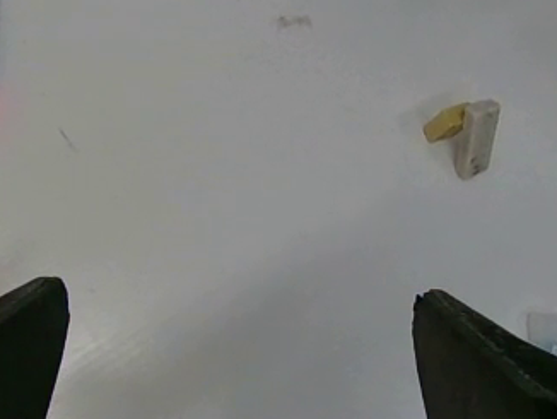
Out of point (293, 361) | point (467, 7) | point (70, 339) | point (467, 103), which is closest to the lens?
point (70, 339)

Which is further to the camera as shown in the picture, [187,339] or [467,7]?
[467,7]

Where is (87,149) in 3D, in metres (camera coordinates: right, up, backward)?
(-0.117, 0.037, -0.410)

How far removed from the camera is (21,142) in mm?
402

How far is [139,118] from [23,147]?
0.073m

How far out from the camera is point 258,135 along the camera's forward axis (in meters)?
0.440

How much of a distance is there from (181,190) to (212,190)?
0.019 meters

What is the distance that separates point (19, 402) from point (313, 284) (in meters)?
0.309

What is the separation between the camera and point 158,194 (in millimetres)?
413

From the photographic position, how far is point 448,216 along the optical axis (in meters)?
0.457

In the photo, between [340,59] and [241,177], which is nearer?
[241,177]

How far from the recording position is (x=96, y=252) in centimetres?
39.5

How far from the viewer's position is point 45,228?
0.392m

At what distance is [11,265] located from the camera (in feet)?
1.251

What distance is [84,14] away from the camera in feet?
1.423

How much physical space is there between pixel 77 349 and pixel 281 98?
20.6 centimetres

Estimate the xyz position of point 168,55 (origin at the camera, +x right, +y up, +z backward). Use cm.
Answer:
(-7.2, 10.0, -43.9)

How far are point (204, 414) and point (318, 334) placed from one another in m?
0.085

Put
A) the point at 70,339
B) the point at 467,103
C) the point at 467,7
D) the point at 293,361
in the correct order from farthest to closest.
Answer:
the point at 467,7, the point at 467,103, the point at 293,361, the point at 70,339

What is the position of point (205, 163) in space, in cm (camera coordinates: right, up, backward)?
(-4.6, 2.9, -42.6)

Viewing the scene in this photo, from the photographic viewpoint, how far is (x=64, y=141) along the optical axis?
40.8 centimetres

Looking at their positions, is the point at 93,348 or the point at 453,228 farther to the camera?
the point at 453,228

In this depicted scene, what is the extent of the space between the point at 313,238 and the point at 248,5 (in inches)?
6.60
